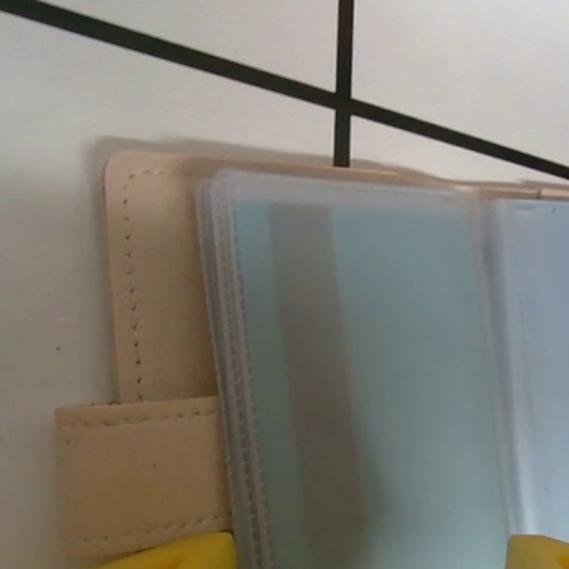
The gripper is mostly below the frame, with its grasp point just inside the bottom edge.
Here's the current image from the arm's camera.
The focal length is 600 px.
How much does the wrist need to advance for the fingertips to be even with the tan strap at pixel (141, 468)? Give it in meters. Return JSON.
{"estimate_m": 0.011}
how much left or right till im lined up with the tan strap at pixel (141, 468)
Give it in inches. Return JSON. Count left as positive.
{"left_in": 1.5}
